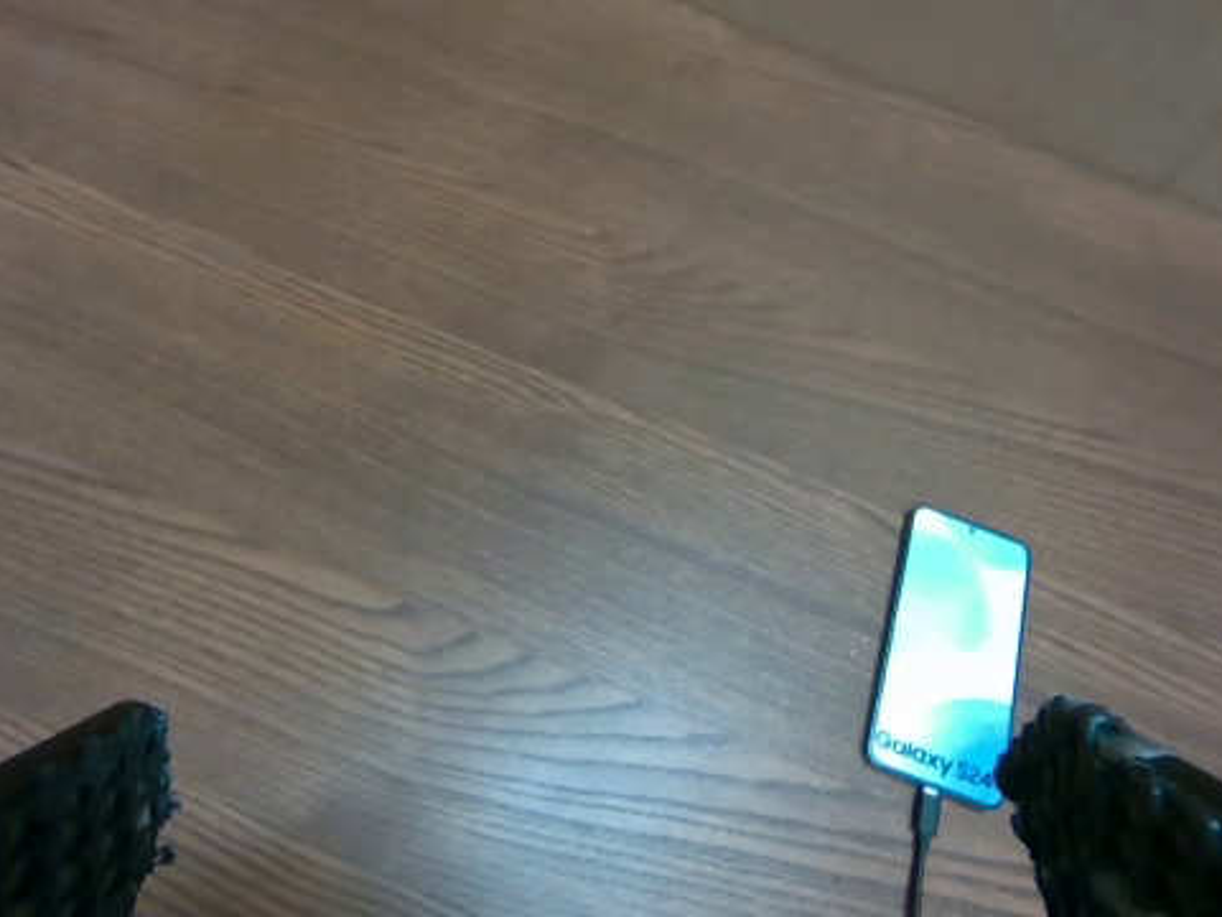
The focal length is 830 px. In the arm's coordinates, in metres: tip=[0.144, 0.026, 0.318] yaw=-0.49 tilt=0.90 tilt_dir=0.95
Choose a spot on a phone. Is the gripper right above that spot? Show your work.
Phone: pixel (948, 686)
Spot straight below the gripper: (443, 821)
Gap right in the image ≈ 0.267 m
Gap up in the image ≈ 0.071 m
Image right, in the arm's axes = (cos(yaw), sin(yaw)) = (cos(-0.49), sin(-0.49)) = (0.882, -0.471)
Image up, in the arm's axes = (-sin(yaw), cos(yaw)) = (0.471, 0.882)
Move = gap right × image right + gap up × image up = 0.267 × (0.882, -0.471) + 0.071 × (0.471, 0.882) = (0.269, -0.063) m
New position = tip + move = (0.144, 0.026) + (0.269, -0.063) = (0.413, -0.037) m
Length of the move = √(0.269² + (-0.063)²) = 0.276 m
Lined up (within 0.02 m)? 0.276 ≥ 0.02, so no
